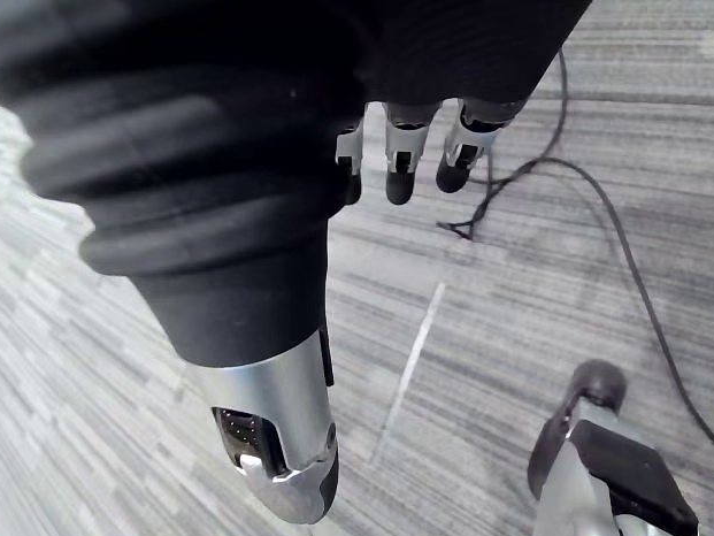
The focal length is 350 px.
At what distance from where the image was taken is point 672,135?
1.577 feet

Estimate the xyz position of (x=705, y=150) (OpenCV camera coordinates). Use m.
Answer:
(0.448, -0.151, 0.462)

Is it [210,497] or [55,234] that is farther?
[55,234]

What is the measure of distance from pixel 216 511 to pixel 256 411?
0.80 metres

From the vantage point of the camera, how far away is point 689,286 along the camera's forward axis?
44.3 cm

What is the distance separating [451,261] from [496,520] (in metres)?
0.37

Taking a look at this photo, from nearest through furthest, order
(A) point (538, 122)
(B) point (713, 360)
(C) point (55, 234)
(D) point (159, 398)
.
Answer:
(B) point (713, 360)
(A) point (538, 122)
(D) point (159, 398)
(C) point (55, 234)

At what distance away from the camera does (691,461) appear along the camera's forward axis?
0.40 m

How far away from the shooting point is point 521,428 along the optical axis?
48.1 centimetres

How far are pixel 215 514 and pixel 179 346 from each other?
81.2 cm

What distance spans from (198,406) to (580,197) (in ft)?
2.69

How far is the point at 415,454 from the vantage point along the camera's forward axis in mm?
530

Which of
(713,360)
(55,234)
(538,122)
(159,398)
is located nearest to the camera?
(713,360)

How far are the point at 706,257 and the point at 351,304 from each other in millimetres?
490

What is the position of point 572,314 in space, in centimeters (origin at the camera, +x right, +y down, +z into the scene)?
(29.3, 6.4, 48.8)

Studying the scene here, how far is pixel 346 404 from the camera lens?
0.60 metres

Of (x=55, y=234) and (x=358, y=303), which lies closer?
(x=358, y=303)

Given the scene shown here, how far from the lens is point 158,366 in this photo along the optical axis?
0.83 meters

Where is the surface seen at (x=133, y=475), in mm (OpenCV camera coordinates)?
(-529, 492, 784)

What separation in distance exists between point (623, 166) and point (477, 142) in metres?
0.48

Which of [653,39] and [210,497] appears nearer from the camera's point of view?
[653,39]

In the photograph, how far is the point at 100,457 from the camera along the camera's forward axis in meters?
0.84

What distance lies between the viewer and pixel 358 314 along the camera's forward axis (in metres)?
0.62
